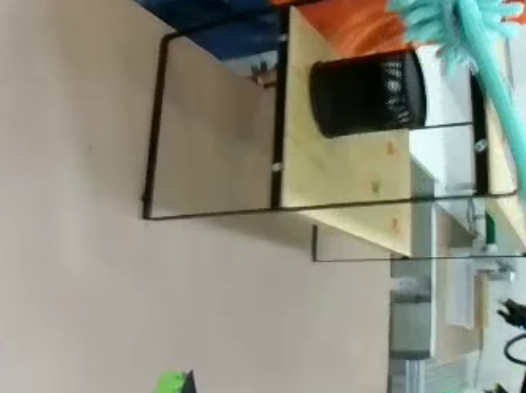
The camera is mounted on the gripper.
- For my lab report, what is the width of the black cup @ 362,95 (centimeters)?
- 7.4 centimeters
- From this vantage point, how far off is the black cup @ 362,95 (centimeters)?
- 54.3 centimeters
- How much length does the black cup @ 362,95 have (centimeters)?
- 11.2 centimeters
